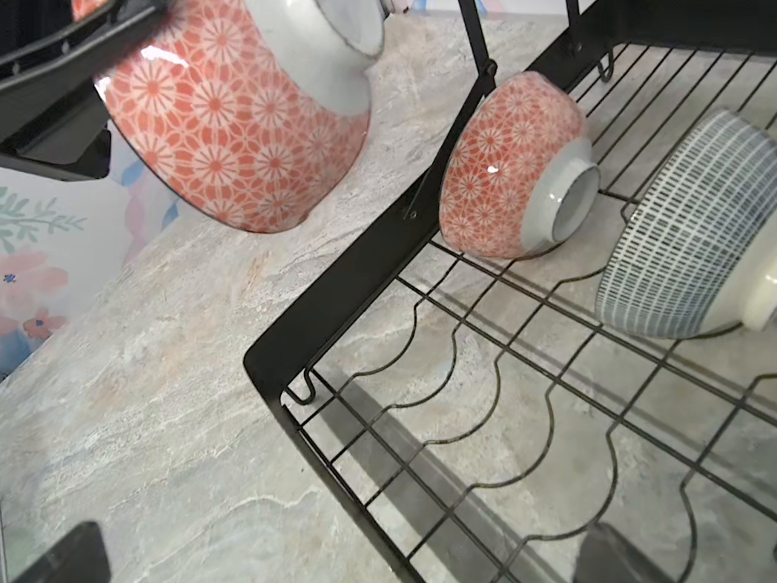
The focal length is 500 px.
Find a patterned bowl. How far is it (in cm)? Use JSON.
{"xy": [229, 84], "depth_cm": 14.1}
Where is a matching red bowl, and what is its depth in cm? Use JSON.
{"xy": [507, 169], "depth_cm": 28.3}
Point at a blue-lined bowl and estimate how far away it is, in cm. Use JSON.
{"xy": [700, 223], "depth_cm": 21.4}
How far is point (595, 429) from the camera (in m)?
0.275
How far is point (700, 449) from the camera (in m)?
0.249
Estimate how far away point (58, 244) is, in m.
0.632
